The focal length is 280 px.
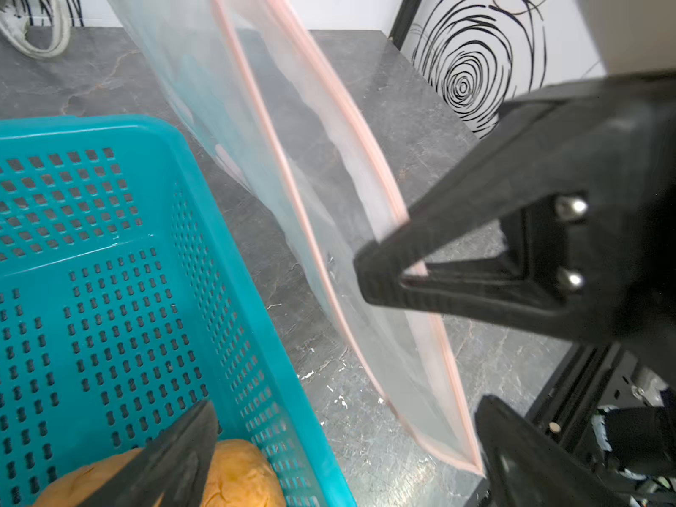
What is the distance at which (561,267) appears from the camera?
8.4cm

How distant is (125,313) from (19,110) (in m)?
0.256

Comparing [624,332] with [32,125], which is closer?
[624,332]

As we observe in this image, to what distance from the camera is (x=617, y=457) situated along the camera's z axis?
31.4 cm

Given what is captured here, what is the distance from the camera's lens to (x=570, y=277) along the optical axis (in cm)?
8.2

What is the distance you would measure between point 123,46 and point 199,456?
1.712ft

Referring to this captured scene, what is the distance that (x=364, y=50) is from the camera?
0.615m

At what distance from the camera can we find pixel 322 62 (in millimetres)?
75

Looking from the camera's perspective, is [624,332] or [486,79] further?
[486,79]

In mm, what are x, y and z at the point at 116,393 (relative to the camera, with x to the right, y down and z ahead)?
(-175, 103, 227)

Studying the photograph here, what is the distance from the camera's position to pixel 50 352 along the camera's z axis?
22.5 centimetres

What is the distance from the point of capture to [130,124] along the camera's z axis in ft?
0.723

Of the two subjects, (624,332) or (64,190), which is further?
(64,190)

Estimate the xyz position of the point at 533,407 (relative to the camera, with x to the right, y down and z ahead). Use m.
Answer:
(0.239, 0.175, 0.340)

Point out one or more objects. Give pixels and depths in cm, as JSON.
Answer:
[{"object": "potato", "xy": [243, 474], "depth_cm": 18.0}]

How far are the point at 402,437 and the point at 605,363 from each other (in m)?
0.340

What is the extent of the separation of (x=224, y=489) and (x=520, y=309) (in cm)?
19.1

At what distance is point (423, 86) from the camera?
62.7cm
